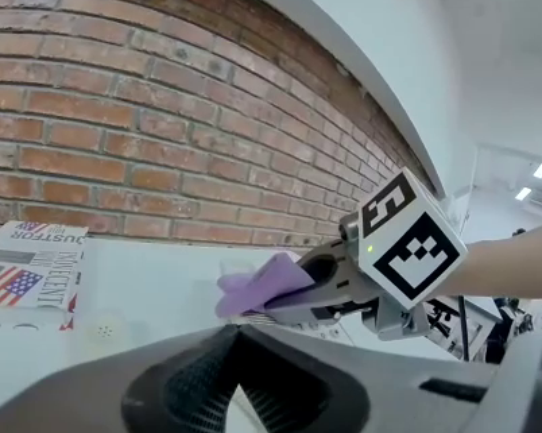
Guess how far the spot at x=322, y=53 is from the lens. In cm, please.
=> That's 60.1 centimetres.
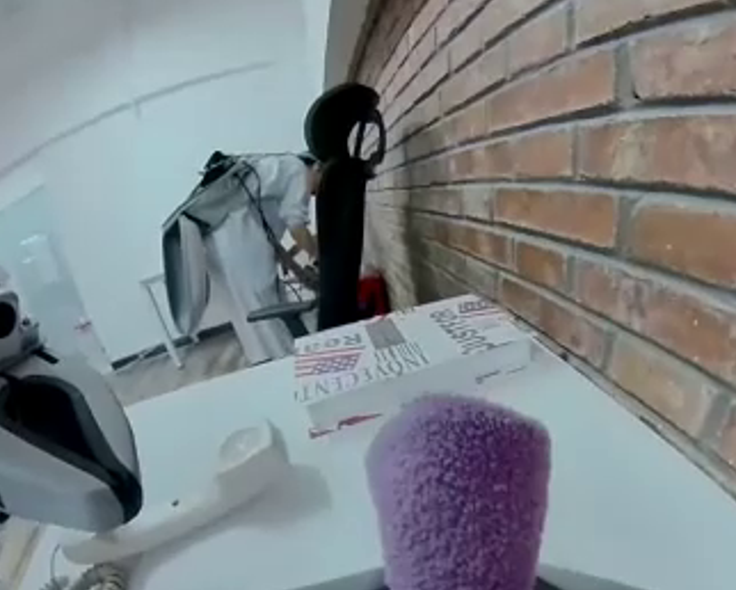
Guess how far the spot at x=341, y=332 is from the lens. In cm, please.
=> That's 45.1 centimetres.
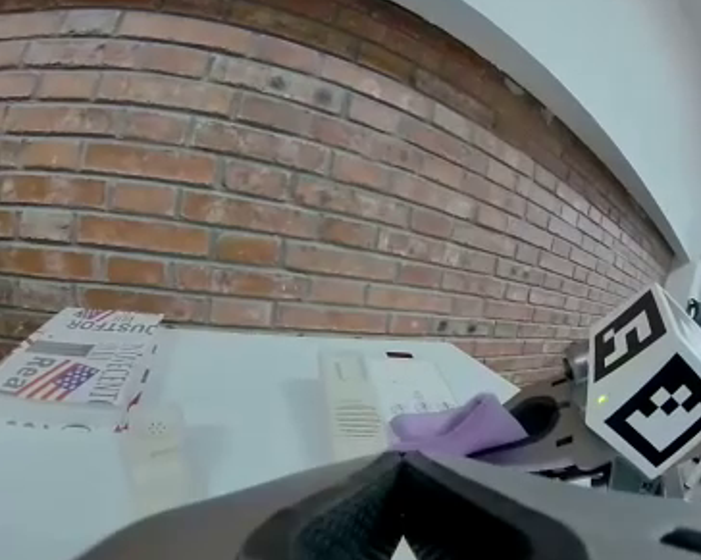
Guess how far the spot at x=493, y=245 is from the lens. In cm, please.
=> That's 70.7 centimetres.
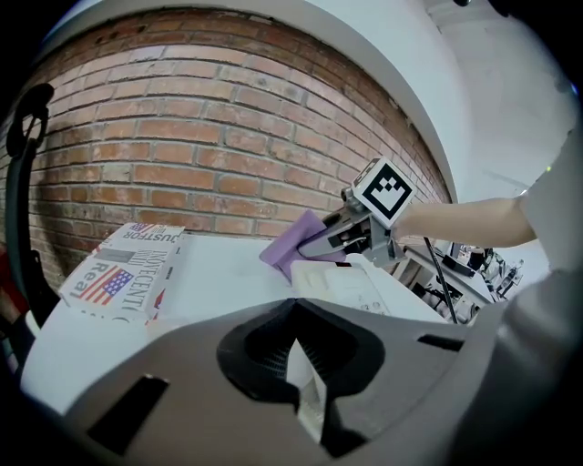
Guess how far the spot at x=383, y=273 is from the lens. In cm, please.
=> That's 40.8 centimetres.
